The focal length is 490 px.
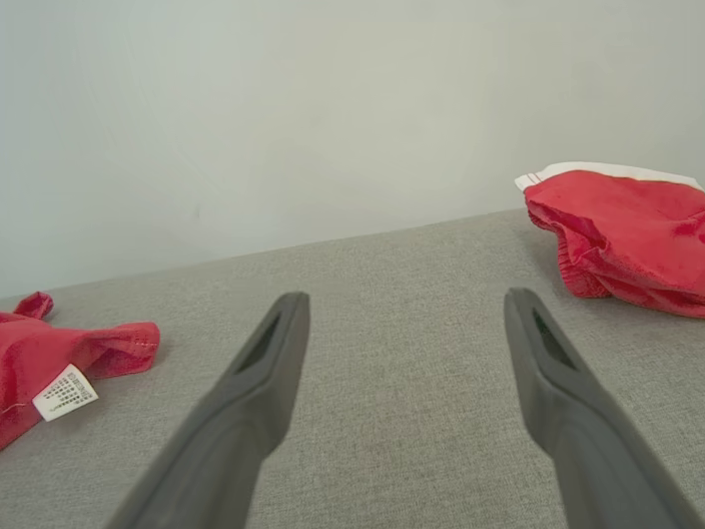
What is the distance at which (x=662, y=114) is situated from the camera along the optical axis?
58.4 cm

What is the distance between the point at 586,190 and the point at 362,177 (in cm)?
32.6

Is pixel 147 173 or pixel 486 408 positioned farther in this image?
pixel 147 173

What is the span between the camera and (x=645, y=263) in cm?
25.7

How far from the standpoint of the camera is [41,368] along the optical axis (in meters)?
0.29

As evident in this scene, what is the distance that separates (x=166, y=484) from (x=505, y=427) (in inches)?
7.60

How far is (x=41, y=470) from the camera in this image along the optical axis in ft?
0.84

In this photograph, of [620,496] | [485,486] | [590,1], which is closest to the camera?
[620,496]

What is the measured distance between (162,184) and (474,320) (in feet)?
1.47

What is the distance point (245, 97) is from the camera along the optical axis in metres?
0.58

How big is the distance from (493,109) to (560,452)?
572 millimetres

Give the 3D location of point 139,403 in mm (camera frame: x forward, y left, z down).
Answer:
(287, 118, 77)

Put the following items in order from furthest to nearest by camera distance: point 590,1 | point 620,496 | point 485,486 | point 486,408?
1. point 590,1
2. point 486,408
3. point 485,486
4. point 620,496

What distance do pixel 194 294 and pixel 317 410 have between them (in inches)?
7.43

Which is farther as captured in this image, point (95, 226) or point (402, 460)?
point (95, 226)

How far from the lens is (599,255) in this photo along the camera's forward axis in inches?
10.57

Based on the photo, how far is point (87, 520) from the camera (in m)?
0.22

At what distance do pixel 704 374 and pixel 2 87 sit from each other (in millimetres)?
695

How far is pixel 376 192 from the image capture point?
624mm

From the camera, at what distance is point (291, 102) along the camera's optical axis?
581 mm

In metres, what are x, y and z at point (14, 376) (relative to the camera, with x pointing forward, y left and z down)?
(0.288, 0.184, 0.061)

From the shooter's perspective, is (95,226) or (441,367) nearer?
(441,367)

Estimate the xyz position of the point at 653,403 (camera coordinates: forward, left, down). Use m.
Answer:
(0.224, -0.150, 0.069)
